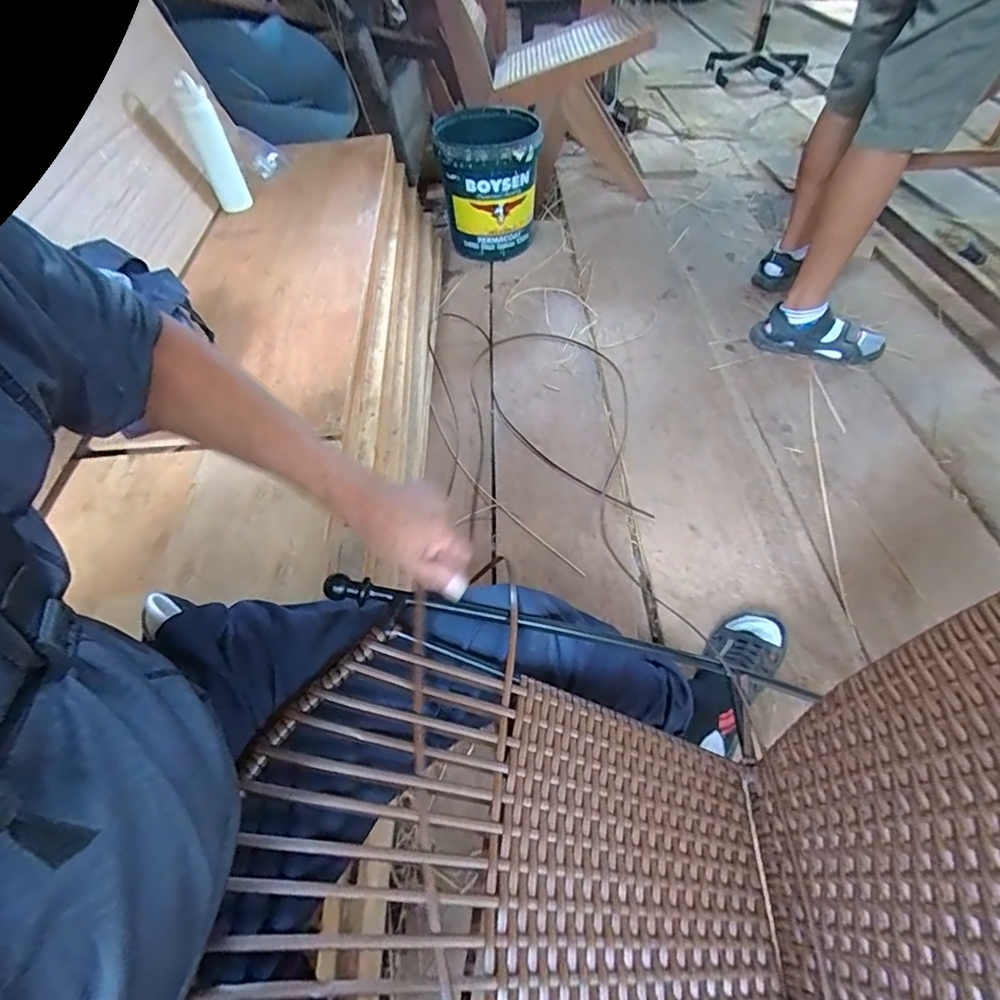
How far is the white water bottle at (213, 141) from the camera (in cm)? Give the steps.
Edges: (179, 71), (240, 213)
Physical size ≈ 32.6 cm
Size in the image = sqrt((240 - 179)^2 + (213 - 71)^2) = 155 px
Focal length ≈ 510 px
Distance = focal length * physical size / size in the image = 510 * 32.6 / 155 = 107.3 cm
